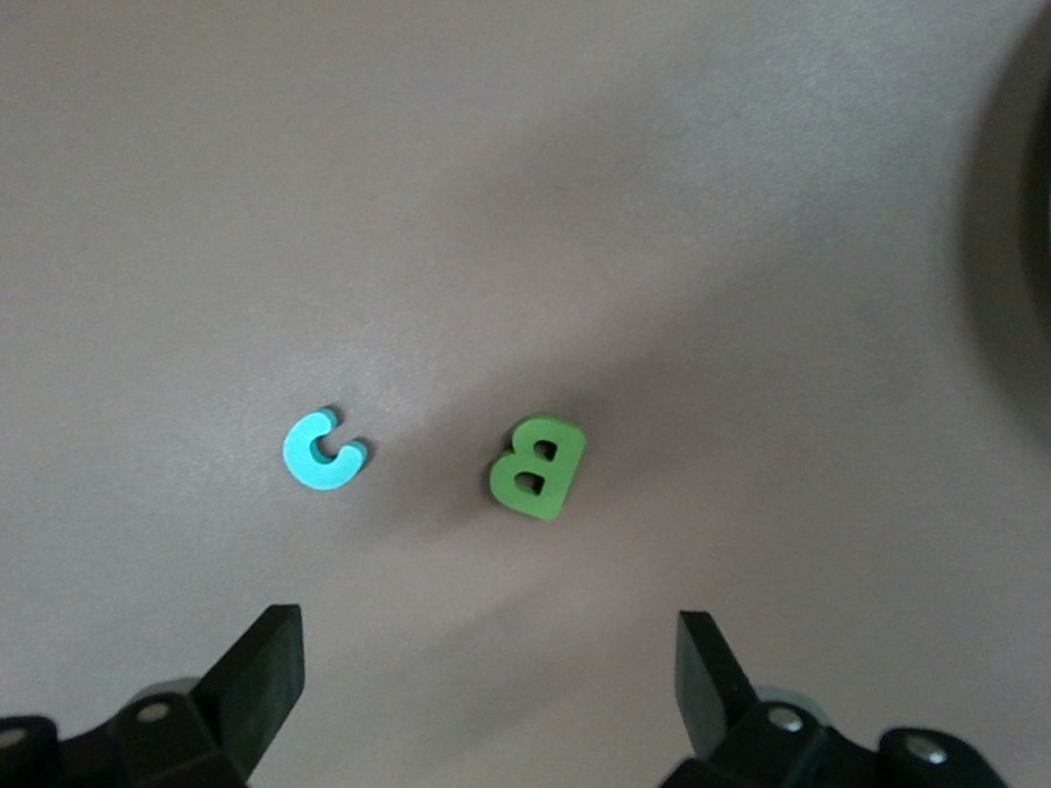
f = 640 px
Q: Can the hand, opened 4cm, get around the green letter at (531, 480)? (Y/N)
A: Y
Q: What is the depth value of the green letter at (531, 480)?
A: Estimated at 21.0cm.
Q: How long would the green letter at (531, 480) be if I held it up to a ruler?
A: 3.2cm or so.
